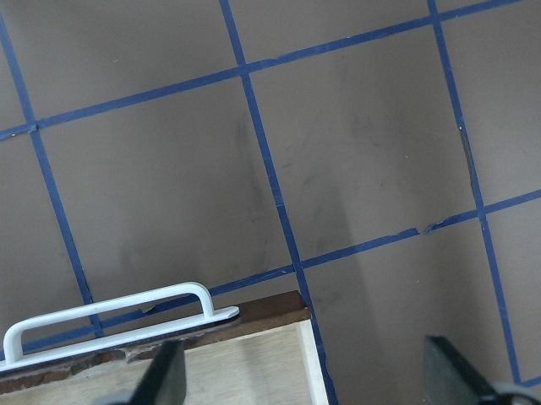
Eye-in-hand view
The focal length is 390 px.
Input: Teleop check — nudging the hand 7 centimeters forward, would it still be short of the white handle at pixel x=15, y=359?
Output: yes
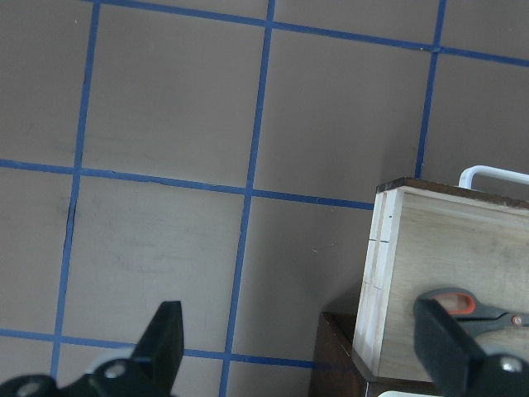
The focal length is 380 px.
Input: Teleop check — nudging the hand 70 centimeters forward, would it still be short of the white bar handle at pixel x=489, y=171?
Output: no
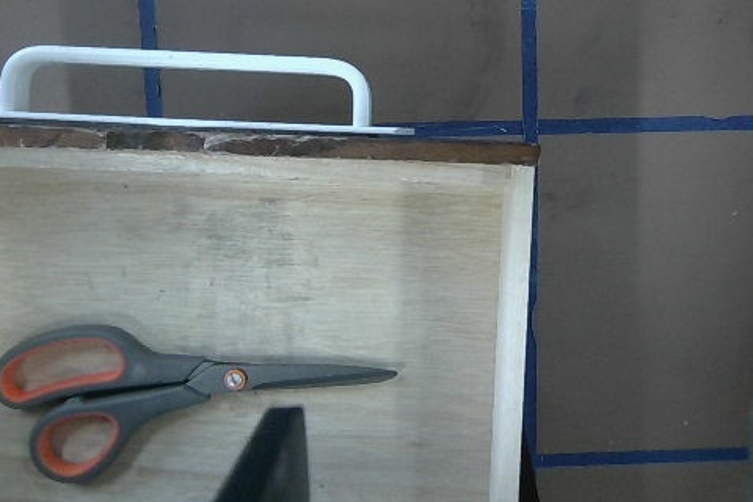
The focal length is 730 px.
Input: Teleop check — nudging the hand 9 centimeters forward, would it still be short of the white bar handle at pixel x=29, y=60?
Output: yes
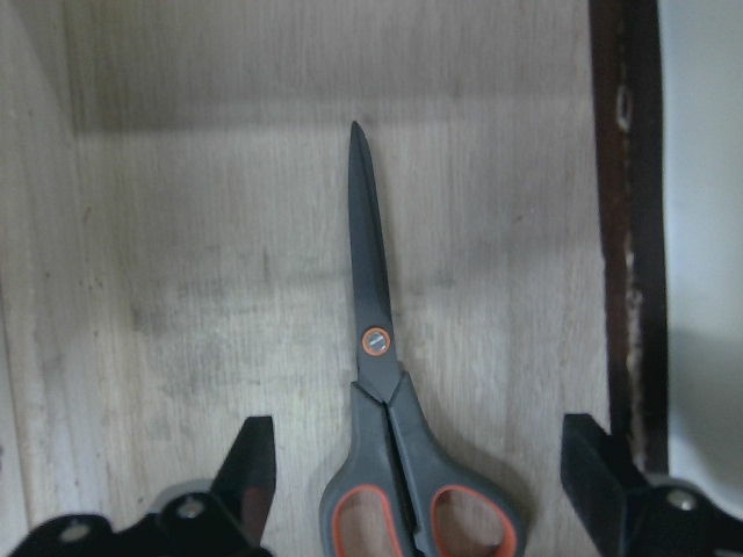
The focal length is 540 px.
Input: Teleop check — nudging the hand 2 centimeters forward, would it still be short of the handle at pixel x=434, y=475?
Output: yes
